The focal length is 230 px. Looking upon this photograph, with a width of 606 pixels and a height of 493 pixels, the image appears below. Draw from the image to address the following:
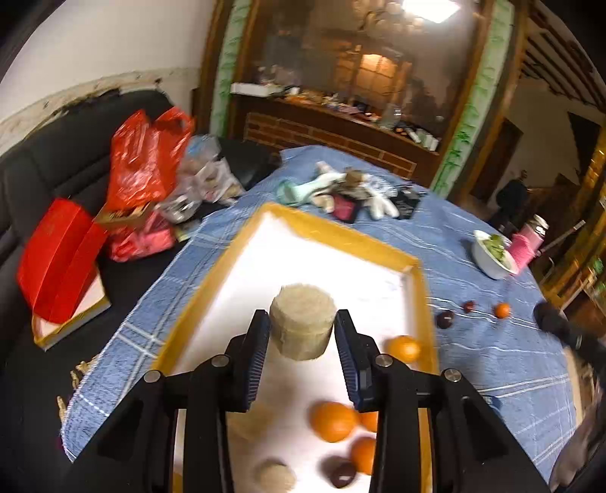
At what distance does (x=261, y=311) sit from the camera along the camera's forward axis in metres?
0.115

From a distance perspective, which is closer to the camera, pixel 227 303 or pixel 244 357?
pixel 244 357

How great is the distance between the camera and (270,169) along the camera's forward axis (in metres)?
1.080

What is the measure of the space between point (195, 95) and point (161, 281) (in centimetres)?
155.0

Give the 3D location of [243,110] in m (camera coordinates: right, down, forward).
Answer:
(-0.334, -0.825, 1.119)

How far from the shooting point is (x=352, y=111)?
1.117 m

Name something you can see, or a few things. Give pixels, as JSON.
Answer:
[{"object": "small orange", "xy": [502, 310]}, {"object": "dark plum", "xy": [342, 473]}]

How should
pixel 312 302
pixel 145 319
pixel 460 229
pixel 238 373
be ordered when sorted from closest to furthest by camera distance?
pixel 238 373
pixel 312 302
pixel 145 319
pixel 460 229

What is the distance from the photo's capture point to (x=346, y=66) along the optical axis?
3.186ft

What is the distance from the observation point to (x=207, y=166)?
855 millimetres

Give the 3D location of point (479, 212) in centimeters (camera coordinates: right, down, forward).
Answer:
(323.1, -78.2, 327.7)

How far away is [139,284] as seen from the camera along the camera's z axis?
0.540 m

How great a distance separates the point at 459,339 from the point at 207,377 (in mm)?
329

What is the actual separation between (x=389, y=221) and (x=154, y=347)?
0.423m

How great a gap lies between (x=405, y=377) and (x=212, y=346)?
0.172m

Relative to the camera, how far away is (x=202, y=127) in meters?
1.307

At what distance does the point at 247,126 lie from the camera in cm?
117.6

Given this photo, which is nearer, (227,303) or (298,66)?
(227,303)
